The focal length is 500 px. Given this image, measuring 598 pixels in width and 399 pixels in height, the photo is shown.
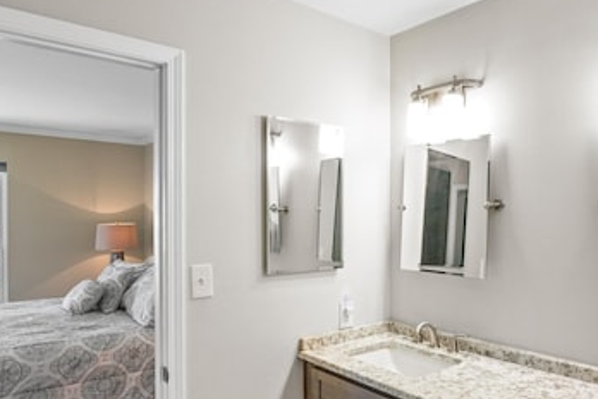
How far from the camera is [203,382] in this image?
6.39 ft

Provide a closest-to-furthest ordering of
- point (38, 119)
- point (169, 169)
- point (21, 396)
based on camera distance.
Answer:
point (169, 169)
point (21, 396)
point (38, 119)

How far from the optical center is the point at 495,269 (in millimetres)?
2007

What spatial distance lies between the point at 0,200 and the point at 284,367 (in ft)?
14.4

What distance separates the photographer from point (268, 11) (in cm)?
217

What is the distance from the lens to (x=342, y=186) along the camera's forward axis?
2.35 meters

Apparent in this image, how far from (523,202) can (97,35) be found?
166 cm

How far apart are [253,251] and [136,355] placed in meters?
1.51

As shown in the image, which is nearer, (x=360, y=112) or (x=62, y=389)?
(x=360, y=112)

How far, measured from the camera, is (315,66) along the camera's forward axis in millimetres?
2302

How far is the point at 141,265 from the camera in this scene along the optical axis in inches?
173

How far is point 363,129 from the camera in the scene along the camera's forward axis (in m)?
2.44

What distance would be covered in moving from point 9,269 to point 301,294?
425 centimetres

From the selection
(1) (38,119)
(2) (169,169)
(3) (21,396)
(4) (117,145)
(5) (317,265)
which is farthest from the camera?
(4) (117,145)

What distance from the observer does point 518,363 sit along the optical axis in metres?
1.87

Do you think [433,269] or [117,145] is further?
[117,145]

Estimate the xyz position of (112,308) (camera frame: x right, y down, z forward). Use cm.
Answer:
(-139, 85, 397)

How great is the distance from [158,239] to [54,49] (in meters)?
0.71

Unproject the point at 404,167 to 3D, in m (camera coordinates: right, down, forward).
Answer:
(0.53, -0.15, 2.41)

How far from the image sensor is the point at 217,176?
2.01m

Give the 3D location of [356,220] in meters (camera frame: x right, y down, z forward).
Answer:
(0.29, 0.11, 2.40)

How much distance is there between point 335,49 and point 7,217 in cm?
439

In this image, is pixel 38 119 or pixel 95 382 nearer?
pixel 95 382
